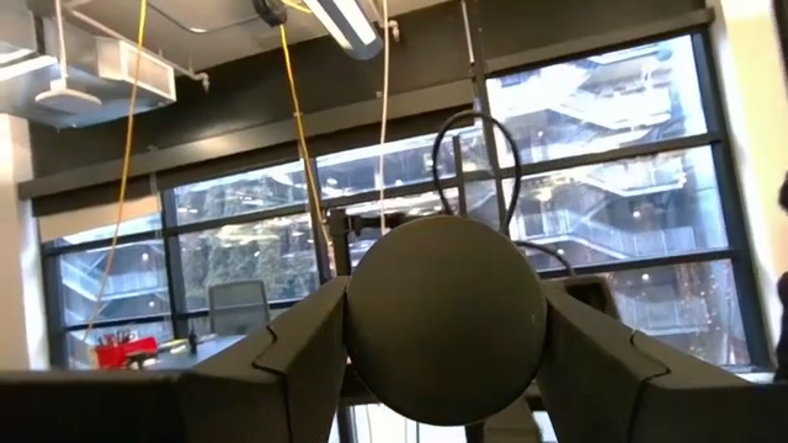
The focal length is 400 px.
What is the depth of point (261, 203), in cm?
359.8
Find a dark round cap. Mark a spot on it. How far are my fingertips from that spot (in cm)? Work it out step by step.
Where the fingertips would meet: at (434, 295), depth ≈ 11.0 cm
Dark round cap: at (447, 319), depth ≈ 8.8 cm
Forward = object depth - fingertip depth = 8.8 - 11.0 = -2.2 cm
Right of the fingertips ≈ 0.1 cm
Down from the fingertips ≈ 0.2 cm
Distance = √(forward² + right² + down²) = √((-2.2)² + 0.1² + 0.2²) = 2.2 cm
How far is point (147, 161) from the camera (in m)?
3.621
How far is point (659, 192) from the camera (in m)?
2.969
